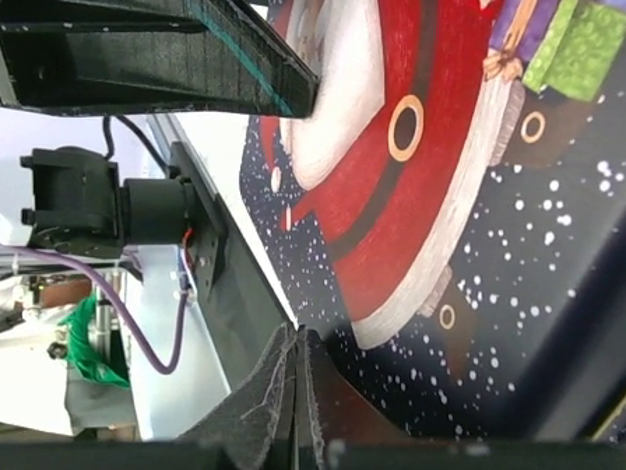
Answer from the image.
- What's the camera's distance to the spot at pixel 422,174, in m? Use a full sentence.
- The camera sees the spot at pixel 422,174 at a depth of 0.106 metres.
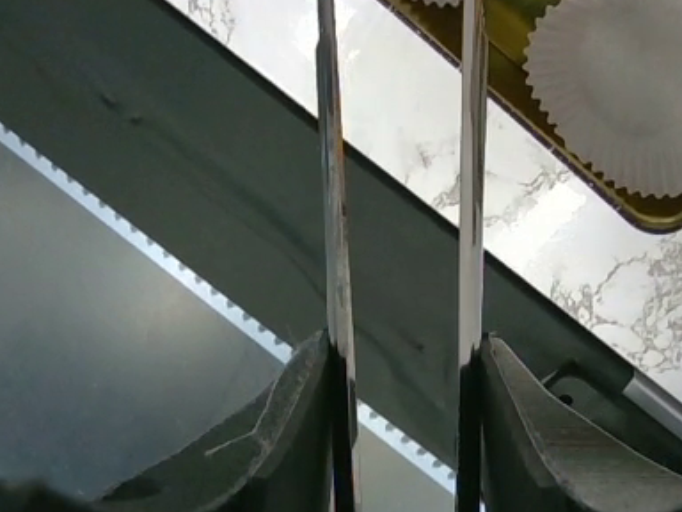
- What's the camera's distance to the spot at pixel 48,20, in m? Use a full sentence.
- The camera sees the spot at pixel 48,20 at a depth of 0.348 metres.
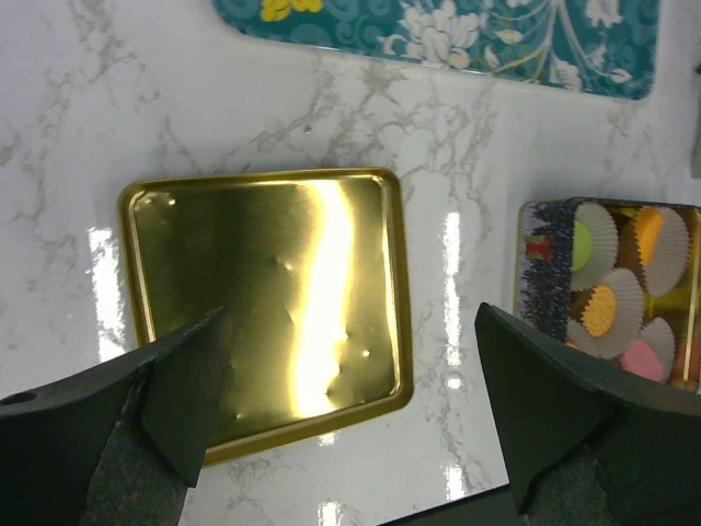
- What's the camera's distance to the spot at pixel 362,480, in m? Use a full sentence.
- The camera sees the spot at pixel 362,480 at a depth of 0.323 metres.
